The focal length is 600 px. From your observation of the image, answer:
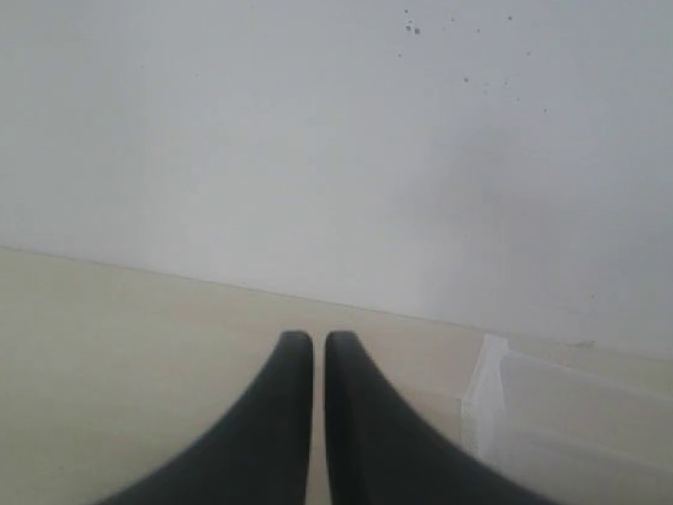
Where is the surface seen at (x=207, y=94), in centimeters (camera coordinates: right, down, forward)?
(-11.5, -14.2, 53.1)

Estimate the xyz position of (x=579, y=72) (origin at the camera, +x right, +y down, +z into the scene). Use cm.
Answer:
(19.0, -14.1, 47.3)

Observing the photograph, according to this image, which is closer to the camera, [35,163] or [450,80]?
[450,80]

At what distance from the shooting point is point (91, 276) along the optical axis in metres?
0.637

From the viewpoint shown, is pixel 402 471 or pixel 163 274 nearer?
pixel 402 471

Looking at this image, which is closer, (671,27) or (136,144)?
(671,27)

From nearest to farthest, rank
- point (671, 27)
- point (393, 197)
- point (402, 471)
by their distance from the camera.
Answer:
point (402, 471), point (671, 27), point (393, 197)

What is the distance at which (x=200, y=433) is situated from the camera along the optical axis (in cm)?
44.1

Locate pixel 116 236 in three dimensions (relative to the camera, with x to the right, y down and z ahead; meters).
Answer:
(-0.228, -0.016, 0.617)

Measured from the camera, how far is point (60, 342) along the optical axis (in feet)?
1.712

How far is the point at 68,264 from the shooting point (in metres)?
0.656

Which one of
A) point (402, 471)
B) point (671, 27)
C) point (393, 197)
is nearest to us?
point (402, 471)

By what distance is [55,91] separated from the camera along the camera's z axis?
55.6 centimetres

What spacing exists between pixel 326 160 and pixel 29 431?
12.42 inches

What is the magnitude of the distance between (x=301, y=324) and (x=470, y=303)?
0.167m

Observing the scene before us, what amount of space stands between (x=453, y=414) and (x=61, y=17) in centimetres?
47.7

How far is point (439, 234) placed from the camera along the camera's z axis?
55.5 cm

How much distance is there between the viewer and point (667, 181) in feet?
1.648

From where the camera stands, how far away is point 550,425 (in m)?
0.487

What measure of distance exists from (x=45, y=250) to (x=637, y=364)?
614mm

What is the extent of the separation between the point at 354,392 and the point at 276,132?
46.7 centimetres

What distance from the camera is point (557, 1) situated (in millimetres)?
453

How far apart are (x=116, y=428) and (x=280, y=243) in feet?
0.750
